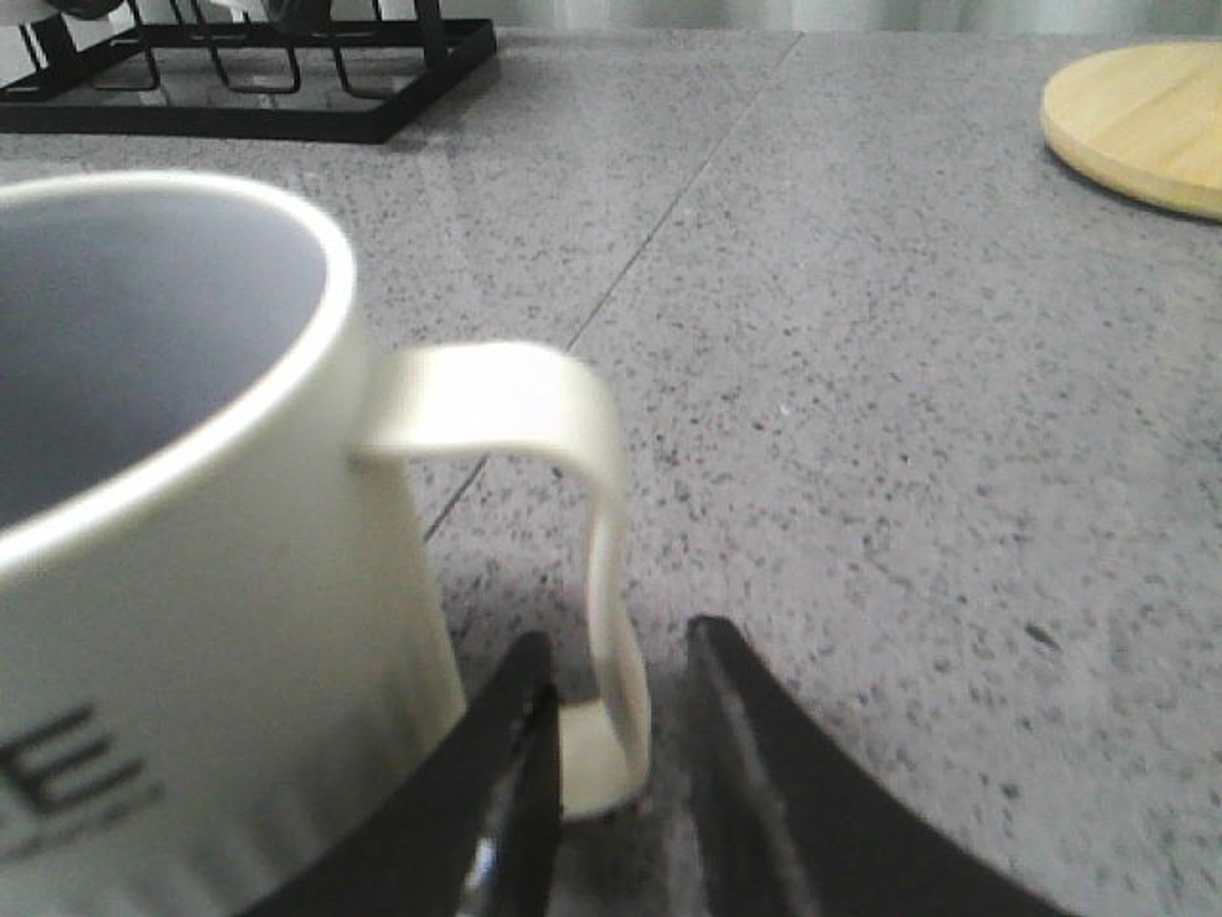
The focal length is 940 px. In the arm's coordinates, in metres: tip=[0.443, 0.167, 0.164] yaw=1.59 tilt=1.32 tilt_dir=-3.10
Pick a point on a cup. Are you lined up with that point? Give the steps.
Cup: pixel (231, 673)
Where the gripper would land, going straight down: (629, 694)
Gap right in the image: about -0.032 m
Gap up in the image: about -0.021 m (measured in the arm's xy plane; from this camera angle, the point appears above the landing spot)
Image right, in the arm's axes = (cos(yaw), sin(yaw)) = (cos(1.59), sin(1.59)) = (-0.019, 1.000)
Image up, in the arm's axes = (-sin(yaw), cos(yaw)) = (-1.000, -0.019)
Move = gap right * image right + gap up * image up = -0.032 * (-0.019, 1.000) + (-0.021) * (-1.000, -0.019) = (0.022, -0.032) m
Target = tip + move = (0.443, 0.167) + (0.022, -0.032) = (0.465, 0.135) m
Length of the move = sqrt(0.022^2 + (-0.032)^2) = 0.039 m
Lined up (within 0.02 m)? 0.039 >= 0.02, so no
